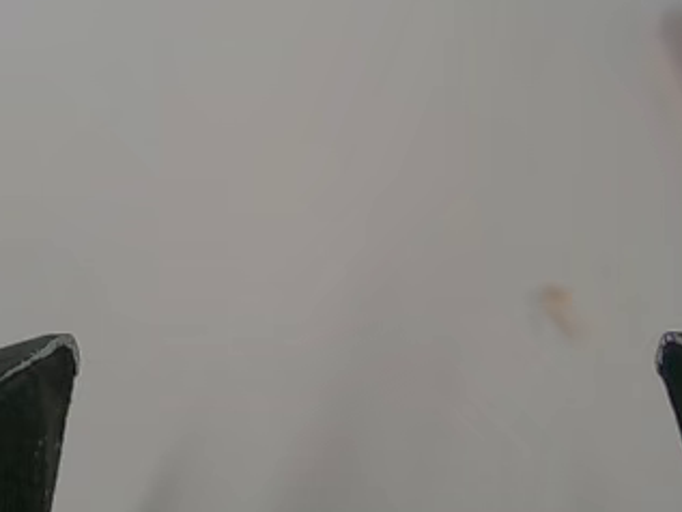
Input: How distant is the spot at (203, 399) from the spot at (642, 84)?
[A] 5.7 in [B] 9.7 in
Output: A
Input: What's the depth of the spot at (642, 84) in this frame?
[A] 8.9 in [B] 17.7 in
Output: A
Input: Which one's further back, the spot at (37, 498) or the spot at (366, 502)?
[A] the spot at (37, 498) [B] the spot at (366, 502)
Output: B
